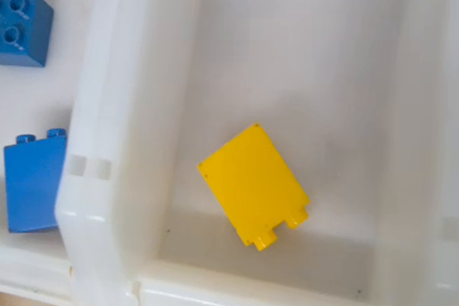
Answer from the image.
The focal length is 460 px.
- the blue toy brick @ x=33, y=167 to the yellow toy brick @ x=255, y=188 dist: 10.2 centimetres
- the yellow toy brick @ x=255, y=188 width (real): 3.2 centimetres
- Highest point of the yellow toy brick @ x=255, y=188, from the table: 3.6 centimetres
